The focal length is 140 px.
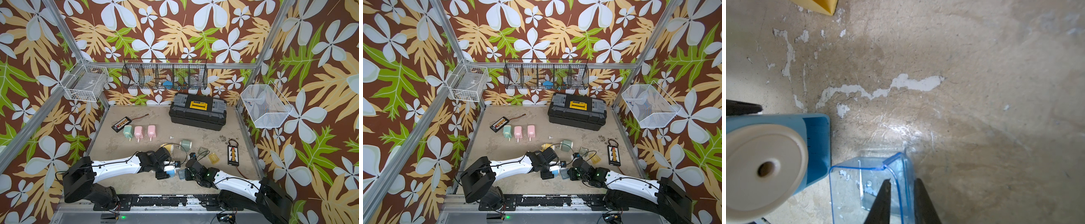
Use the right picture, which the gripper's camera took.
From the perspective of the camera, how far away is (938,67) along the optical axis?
0.338ft

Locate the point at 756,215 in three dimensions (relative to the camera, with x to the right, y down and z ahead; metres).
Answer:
(-0.084, 0.054, 0.078)

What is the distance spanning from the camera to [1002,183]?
0.092m

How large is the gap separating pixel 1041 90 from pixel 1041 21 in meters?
0.038

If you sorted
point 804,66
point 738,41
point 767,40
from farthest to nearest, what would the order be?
point 738,41
point 767,40
point 804,66

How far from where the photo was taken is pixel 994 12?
0.090 meters

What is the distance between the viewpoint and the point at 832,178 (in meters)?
0.140

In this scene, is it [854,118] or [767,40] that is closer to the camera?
[854,118]

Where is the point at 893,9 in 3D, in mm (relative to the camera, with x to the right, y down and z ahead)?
(-10, -79, 114)

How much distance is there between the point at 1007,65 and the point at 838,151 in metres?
0.152

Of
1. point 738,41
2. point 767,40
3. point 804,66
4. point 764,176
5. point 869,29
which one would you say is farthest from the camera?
point 738,41

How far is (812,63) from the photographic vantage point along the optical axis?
14.6 cm

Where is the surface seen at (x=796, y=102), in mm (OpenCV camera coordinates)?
(-126, -10, 157)

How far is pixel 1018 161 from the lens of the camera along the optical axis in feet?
0.292

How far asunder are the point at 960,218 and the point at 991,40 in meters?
0.114

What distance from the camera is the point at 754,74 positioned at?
0.185 meters

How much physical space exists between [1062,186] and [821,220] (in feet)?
0.652

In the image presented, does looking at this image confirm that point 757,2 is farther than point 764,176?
Yes

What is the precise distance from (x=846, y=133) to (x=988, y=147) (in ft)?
0.380

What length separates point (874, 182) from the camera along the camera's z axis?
0.403ft

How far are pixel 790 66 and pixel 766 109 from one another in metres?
0.069

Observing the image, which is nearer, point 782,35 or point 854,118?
point 854,118

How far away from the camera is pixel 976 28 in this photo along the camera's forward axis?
94mm
